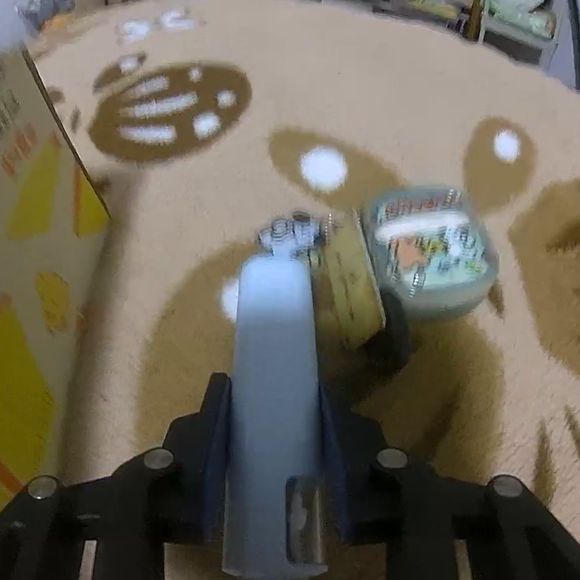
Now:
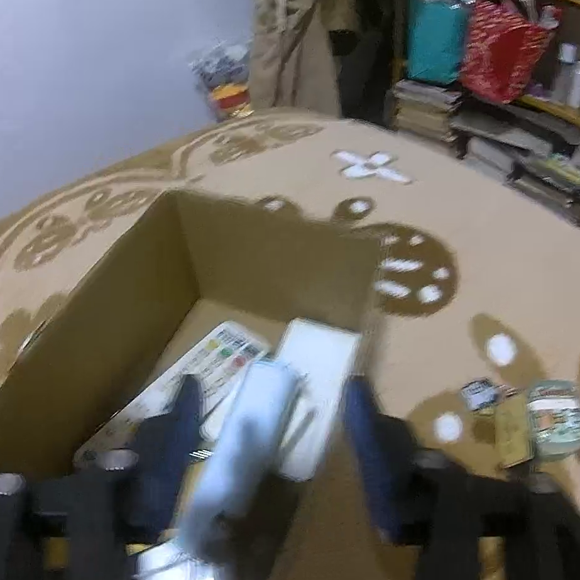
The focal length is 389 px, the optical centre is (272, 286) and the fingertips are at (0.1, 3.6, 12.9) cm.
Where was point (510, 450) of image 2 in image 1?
[353, 314]
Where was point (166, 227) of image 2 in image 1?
out of view
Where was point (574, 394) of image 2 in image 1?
[457, 206]
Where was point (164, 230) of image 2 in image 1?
out of view
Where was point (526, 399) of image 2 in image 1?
[364, 225]
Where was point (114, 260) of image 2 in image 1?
out of view
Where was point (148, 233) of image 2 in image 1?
out of view
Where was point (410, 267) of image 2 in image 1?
[181, 104]
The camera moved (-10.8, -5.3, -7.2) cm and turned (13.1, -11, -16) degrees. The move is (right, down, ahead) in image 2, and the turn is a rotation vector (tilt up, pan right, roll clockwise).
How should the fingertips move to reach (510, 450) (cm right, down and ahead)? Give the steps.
Match in image 1: (353, 314)
Lens distortion: too large to triangulate
Estimated depth ≈ 20.7 cm
Right of the camera ≈ 15.9 cm
Down from the camera ≈ 10.9 cm
From the fingertips = (right, down, depth) − fingertips = (15.9, 10.9, 20.7) − (0.1, 3.6, 12.9) = (15.8, 7.3, 7.8) cm
Would closing now pinch that exact spot? no
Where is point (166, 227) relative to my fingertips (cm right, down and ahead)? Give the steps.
Match in image 1: out of view, so can't triangulate
Estimated depth ≈ 24.9 cm
Right of the camera ≈ -7.0 cm
Down from the camera ≈ -3.9 cm
From the fingertips = (right, down, depth) − fingertips = (-7.0, -3.9, 24.9) − (0.1, 3.6, 12.9) = (-7.1, -7.5, 12.0) cm
Would closing now pinch that exact spot? no
